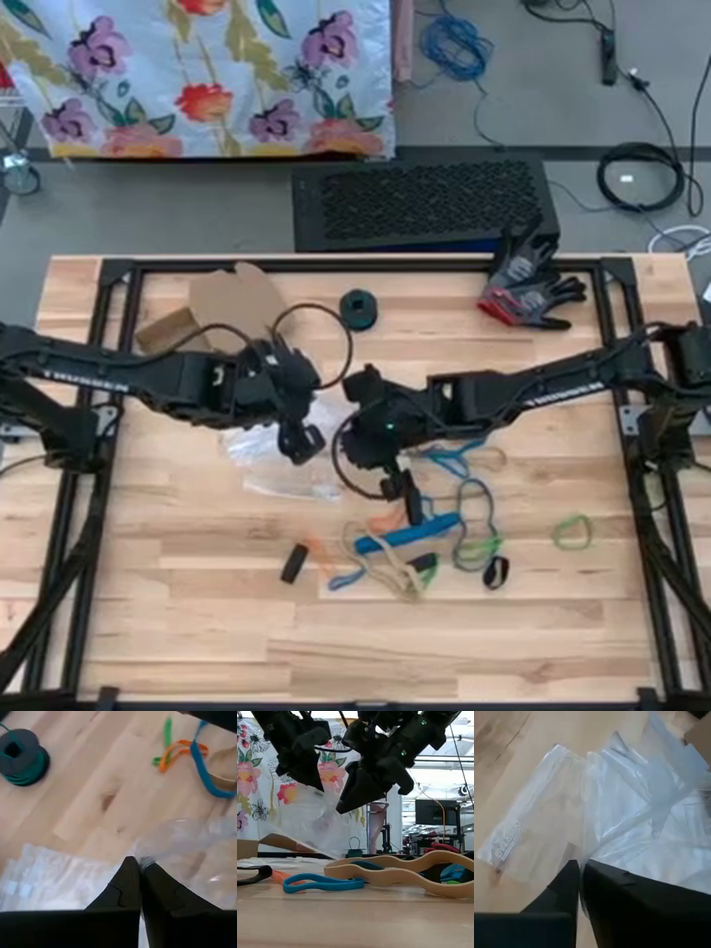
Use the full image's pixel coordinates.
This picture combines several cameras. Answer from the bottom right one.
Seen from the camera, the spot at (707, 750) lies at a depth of 13.3 inches.
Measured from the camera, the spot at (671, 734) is 13.8 inches away.
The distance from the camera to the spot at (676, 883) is 10.4 inches.
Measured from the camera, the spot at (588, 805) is 9.5 inches away.
